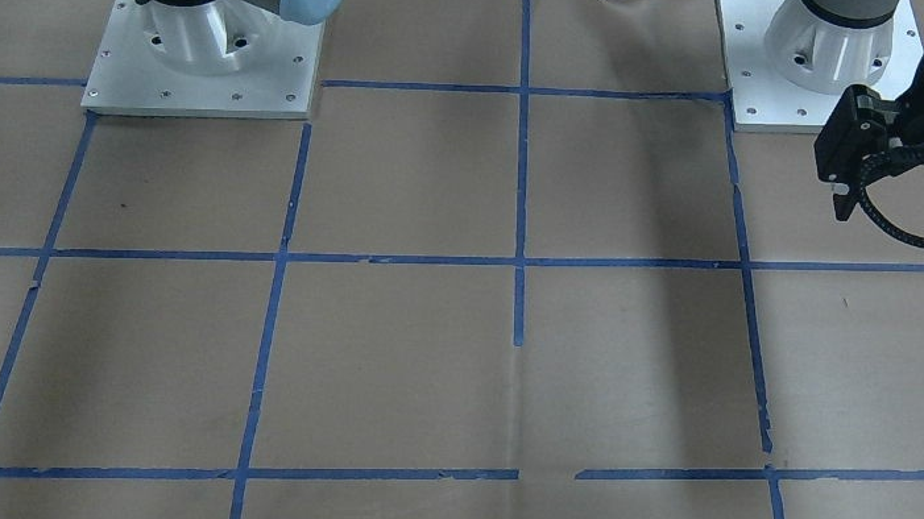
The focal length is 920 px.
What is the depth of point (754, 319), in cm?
94.9
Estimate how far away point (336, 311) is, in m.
0.933
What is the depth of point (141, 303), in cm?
92.7
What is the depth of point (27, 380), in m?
0.877
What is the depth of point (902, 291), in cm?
97.8
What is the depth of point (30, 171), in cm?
99.7
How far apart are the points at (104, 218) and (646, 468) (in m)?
0.634
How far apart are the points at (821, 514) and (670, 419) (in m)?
0.165
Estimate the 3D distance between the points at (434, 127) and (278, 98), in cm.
18.2
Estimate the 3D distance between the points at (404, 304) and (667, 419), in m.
0.292
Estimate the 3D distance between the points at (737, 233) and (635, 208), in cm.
11.5
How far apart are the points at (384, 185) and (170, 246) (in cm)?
23.0
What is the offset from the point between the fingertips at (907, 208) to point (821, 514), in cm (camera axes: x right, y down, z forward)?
0.2, 24.9, 23.6
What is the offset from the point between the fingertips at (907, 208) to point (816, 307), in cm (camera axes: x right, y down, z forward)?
2.4, 5.5, 34.2
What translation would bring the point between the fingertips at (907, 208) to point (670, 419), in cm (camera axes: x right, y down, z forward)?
-13.4, 16.5, 27.5
